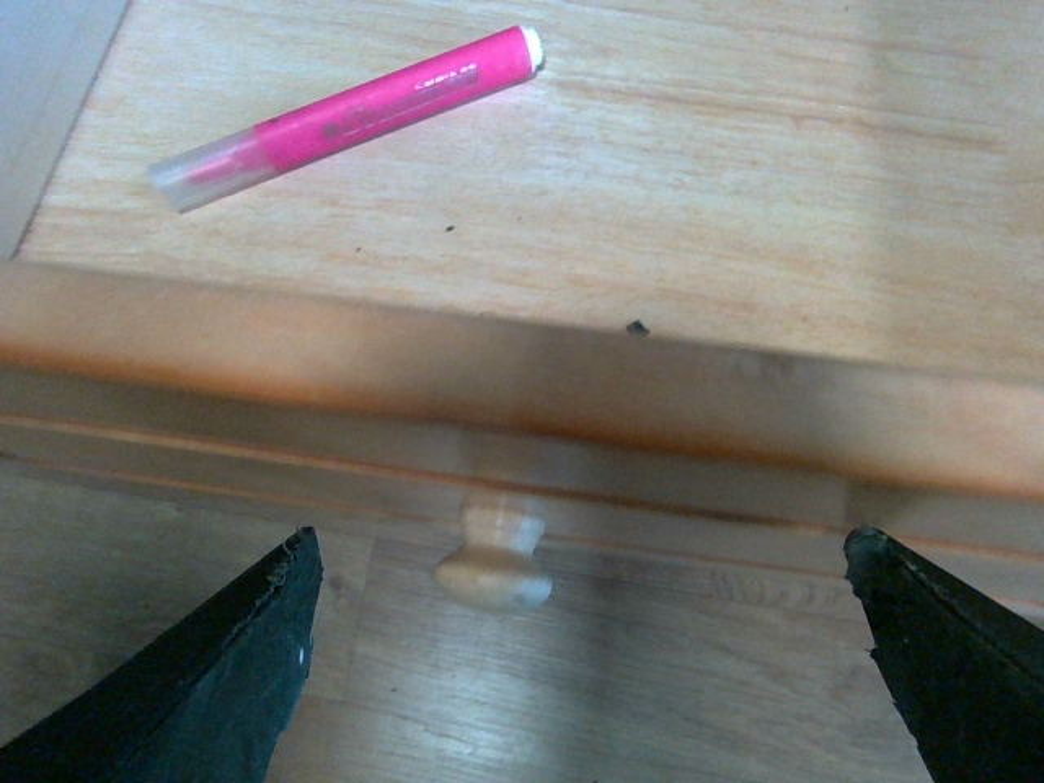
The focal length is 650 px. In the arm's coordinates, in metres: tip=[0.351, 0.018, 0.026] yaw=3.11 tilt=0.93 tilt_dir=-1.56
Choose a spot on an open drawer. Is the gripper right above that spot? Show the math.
Open drawer: pixel (491, 384)
Where the gripper would land: (570, 576)
Error right in the picture ~ -0.010 m
Error up in the picture ~ 0.012 m
Picture right, in the arm's axes = (cos(yaw), sin(yaw)) = (cos(3.11), sin(3.11)) = (-1.000, 0.032)
Picture up, in the arm's axes = (-sin(yaw), cos(yaw)) = (-0.032, -1.000)
Move = error right * picture right + error up * picture up = -0.010 * (-1.000, 0.032) + 0.012 * (-0.032, -1.000) = (0.010, -0.012) m
Goal = tip + move = (0.351, 0.018) + (0.010, -0.012) = (0.361, 0.006) m
Distance to move = sqrt(0.010**2 + (-0.012)**2) = 0.016 m
Lined up (within 0.02 m)? 0.016 < 0.02, so yes
